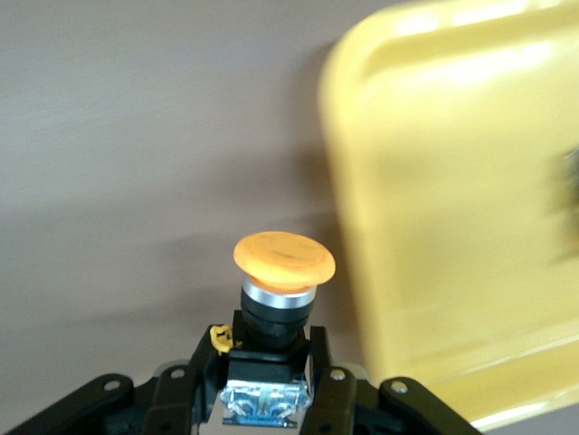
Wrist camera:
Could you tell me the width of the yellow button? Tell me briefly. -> Approximately 3.7 cm.
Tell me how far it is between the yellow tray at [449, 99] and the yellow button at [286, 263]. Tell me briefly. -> It comes to 15.4 cm.
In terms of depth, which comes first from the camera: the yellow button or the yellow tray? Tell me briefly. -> The yellow button, it seems.
